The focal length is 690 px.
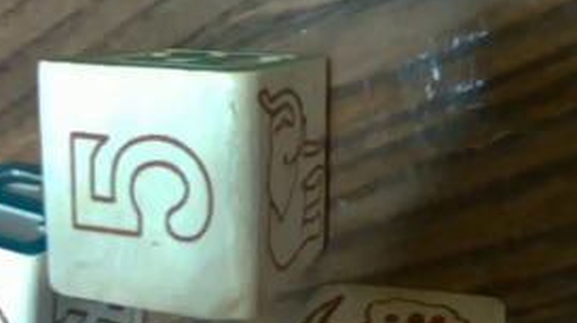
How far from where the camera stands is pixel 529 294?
0.102 meters

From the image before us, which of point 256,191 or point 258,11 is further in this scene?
point 258,11

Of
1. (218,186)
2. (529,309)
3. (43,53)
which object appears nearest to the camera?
(218,186)

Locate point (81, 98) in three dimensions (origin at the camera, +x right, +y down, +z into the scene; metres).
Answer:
(-0.025, -0.008, 0.086)

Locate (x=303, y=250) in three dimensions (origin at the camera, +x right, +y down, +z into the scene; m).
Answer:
(0.002, 0.013, 0.100)

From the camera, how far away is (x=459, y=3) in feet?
0.315

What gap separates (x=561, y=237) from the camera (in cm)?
9.8

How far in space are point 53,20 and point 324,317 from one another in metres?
0.069

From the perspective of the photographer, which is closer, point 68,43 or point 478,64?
point 478,64

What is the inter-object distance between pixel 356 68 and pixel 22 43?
6.1 centimetres

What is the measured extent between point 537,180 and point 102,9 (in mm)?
76

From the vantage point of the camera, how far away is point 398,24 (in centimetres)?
10.0

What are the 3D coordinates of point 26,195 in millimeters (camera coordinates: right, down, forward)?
(-41, 5, 115)

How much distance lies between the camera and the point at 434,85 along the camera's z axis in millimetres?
100

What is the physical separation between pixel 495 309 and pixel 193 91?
5.4 centimetres

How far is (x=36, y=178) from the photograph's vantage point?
12.3cm

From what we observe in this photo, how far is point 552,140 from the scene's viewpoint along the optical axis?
0.095m

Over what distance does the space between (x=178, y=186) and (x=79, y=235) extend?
0.016 meters

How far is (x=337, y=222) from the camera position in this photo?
111mm

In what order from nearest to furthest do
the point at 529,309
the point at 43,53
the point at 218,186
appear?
the point at 218,186, the point at 529,309, the point at 43,53

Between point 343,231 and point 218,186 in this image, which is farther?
point 343,231

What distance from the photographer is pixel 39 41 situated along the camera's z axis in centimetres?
12.3
